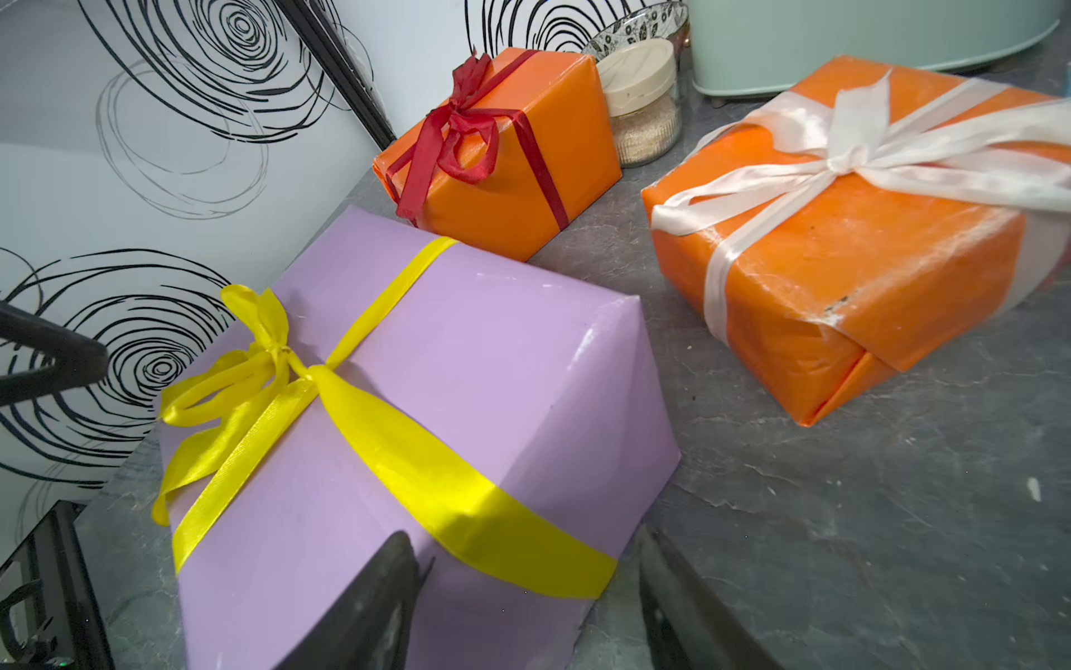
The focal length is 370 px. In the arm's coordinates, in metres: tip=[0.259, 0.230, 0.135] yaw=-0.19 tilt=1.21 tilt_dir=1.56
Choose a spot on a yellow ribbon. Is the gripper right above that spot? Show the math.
Yellow ribbon: pixel (500, 538)
Going straight down, the gripper lands at: (635, 609)
Error right in the picture ≈ -0.010 m
Error up in the picture ≈ 0.004 m
Picture right, in the arm's axes = (cos(yaw), sin(yaw)) = (cos(-0.19), sin(-0.19)) = (0.982, -0.189)
Picture up, in the arm's axes = (-sin(yaw), cos(yaw)) = (0.189, 0.982)
Move = error right × picture right + error up × picture up = -0.010 × (0.982, -0.189) + 0.004 × (0.189, 0.982) = (-0.009, 0.006) m
New position = tip + move = (0.259, 0.230) + (-0.009, 0.006) = (0.250, 0.236) m
Length of the move = √((-0.009)² + 0.006²) = 0.011 m
Lined up (within 0.02 m)? 0.011 < 0.02, so yes
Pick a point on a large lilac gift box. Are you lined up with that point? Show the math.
Large lilac gift box: pixel (507, 352)
Going straight down, the gripper lands at: (635, 609)
Error right in the picture ≈ -0.002 m
Error up in the picture ≈ 0.053 m
Picture right, in the arm's axes = (cos(yaw), sin(yaw)) = (cos(-0.19), sin(-0.19)) = (0.982, -0.189)
Picture up, in the arm's axes = (-sin(yaw), cos(yaw)) = (0.189, 0.982)
Move = error right × picture right + error up × picture up = -0.002 × (0.982, -0.189) + 0.053 × (0.189, 0.982) = (0.008, 0.052) m
New position = tip + move = (0.259, 0.230) + (0.008, 0.052) = (0.267, 0.282) m
Length of the move = √(0.008² + 0.052²) = 0.053 m
Lined up (within 0.02 m)? 0.053 ≥ 0.02, so no
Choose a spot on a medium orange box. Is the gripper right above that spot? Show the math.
Medium orange box: pixel (496, 215)
Going straight down, the gripper lands at: (635, 609)
Error right in the picture ≈ -0.056 m
Error up in the picture ≈ 0.252 m
Picture right, in the arm's axes = (cos(yaw), sin(yaw)) = (cos(-0.19), sin(-0.19)) = (0.982, -0.189)
Picture up, in the arm's axes = (-sin(yaw), cos(yaw)) = (0.189, 0.982)
Move = error right × picture right + error up × picture up = -0.056 × (0.982, -0.189) + 0.252 × (0.189, 0.982) = (-0.007, 0.258) m
New position = tip + move = (0.259, 0.230) + (-0.007, 0.258) = (0.252, 0.488) m
Length of the move = √((-0.007)² + 0.258²) = 0.258 m
Lined up (within 0.02 m)? 0.258 ≥ 0.02, so no
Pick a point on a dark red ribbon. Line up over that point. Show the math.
Dark red ribbon: pixel (433, 149)
Going straight down, the gripper lands at: (635, 609)
Error right in the picture ≈ -0.081 m
Error up in the picture ≈ 0.268 m
Picture right, in the arm's axes = (cos(yaw), sin(yaw)) = (cos(-0.19), sin(-0.19)) = (0.982, -0.189)
Picture up, in the arm's axes = (-sin(yaw), cos(yaw)) = (0.189, 0.982)
Move = error right × picture right + error up × picture up = -0.081 × (0.982, -0.189) + 0.268 × (0.189, 0.982) = (-0.029, 0.278) m
New position = tip + move = (0.259, 0.230) + (-0.029, 0.278) = (0.230, 0.508) m
Length of the move = √((-0.029)² + 0.278²) = 0.280 m
Lined up before the move (within 0.02 m)? 0.280 ≥ 0.02, so no
